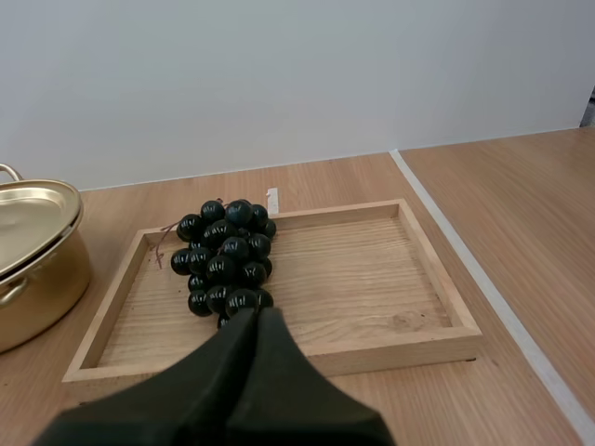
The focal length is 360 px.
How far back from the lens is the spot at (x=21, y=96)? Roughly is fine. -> 41 cm.
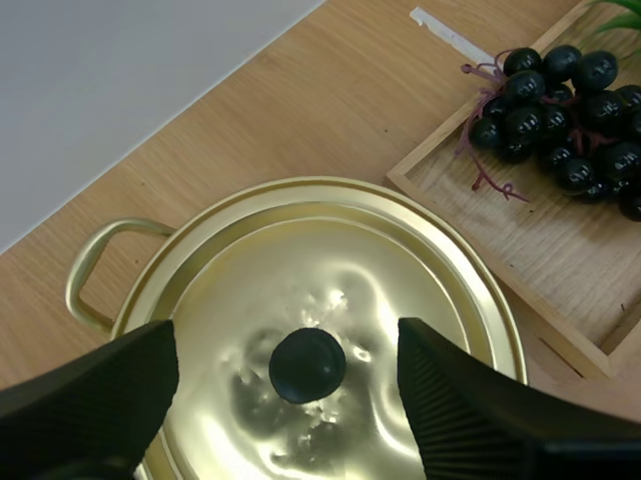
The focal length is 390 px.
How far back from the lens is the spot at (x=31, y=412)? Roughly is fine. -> 6 cm.
